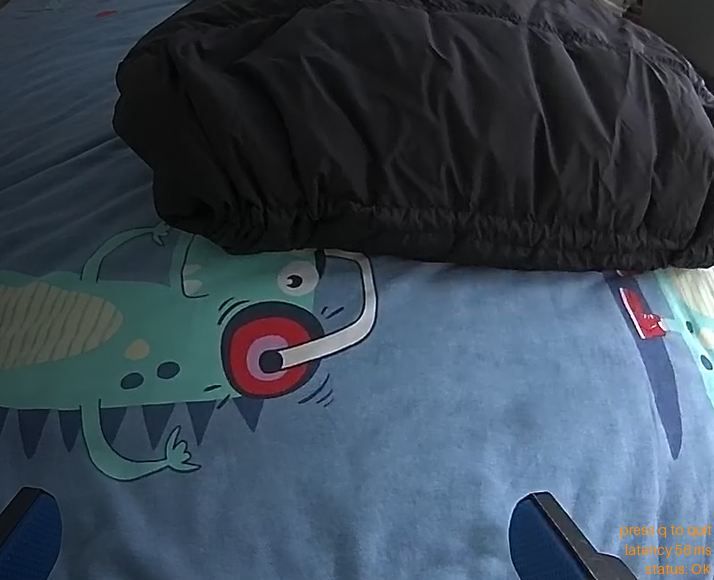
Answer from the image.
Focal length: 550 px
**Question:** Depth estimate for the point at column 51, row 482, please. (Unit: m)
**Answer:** 0.236 m.

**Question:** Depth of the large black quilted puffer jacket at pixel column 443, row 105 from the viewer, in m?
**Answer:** 0.287 m.

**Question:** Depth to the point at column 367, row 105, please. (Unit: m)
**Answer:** 0.284 m.

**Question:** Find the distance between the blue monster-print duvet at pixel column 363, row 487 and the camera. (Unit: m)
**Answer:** 0.264 m.

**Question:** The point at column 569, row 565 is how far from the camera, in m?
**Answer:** 0.083 m.

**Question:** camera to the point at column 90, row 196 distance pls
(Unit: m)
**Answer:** 0.387 m.

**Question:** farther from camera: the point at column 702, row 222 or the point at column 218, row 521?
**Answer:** The point at column 702, row 222.

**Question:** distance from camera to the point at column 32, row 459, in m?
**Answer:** 0.242 m.

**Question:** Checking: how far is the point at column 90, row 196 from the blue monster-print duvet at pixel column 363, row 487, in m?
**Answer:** 0.303 m.

